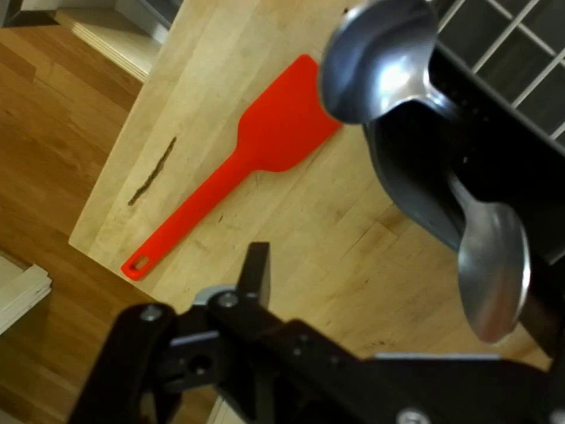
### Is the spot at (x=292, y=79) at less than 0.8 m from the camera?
Yep.

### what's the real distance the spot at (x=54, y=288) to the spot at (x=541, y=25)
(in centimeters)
Best guess: 187.6 cm.

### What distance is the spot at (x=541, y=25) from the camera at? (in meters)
That's 0.223 m.

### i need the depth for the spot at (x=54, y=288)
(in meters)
About 1.739 m.

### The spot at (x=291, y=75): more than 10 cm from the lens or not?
Yep.

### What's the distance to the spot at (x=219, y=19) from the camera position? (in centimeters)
Estimated at 30.0 cm.

